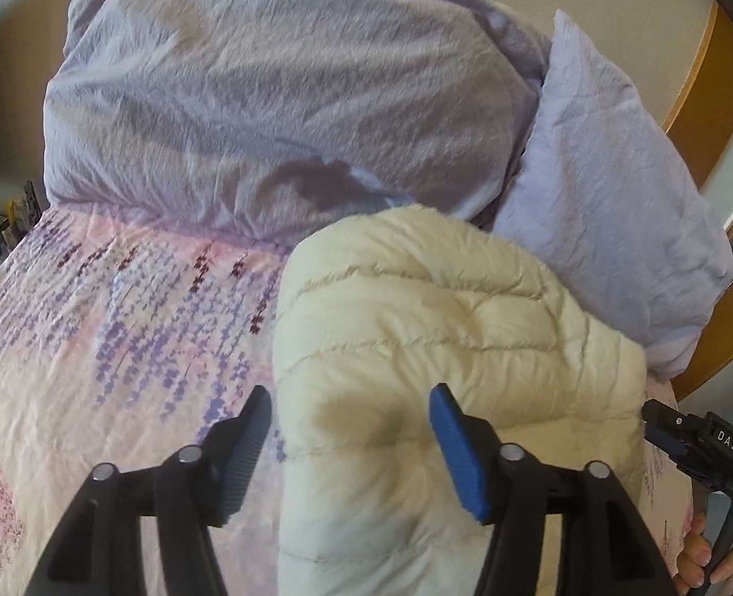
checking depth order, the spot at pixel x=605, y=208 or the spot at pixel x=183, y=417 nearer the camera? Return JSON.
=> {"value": "spot at pixel x=183, y=417"}
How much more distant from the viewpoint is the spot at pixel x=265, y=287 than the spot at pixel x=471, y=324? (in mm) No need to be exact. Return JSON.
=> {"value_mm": 105}
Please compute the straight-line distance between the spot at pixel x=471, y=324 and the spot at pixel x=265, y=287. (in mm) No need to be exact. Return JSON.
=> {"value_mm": 187}
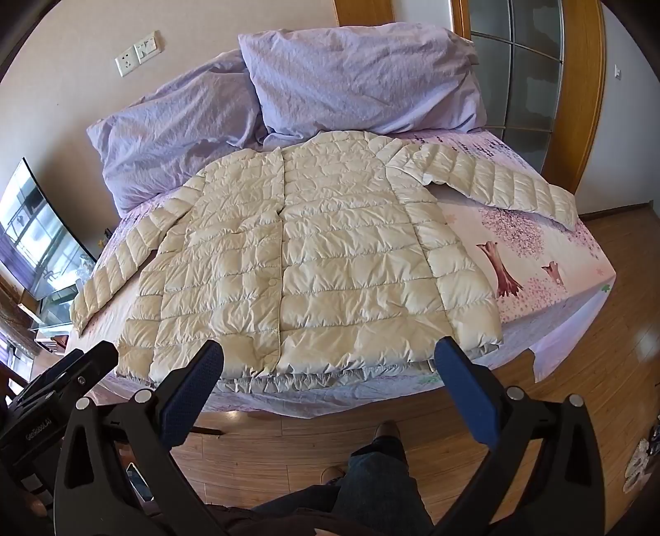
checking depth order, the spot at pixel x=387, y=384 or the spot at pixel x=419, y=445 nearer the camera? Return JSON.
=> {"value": "spot at pixel x=387, y=384"}
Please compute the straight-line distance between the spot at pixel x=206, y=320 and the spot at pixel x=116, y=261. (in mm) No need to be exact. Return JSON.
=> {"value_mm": 383}
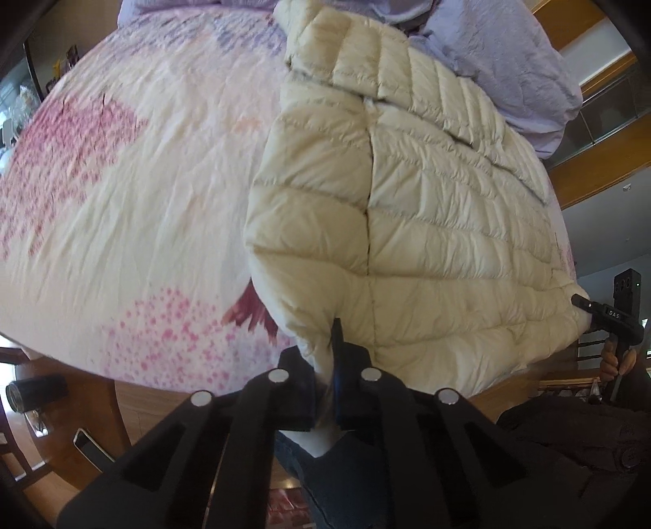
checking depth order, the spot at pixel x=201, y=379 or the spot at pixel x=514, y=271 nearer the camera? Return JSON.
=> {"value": "spot at pixel x=201, y=379"}
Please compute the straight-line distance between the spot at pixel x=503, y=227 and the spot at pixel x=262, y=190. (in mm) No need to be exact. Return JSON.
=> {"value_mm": 247}
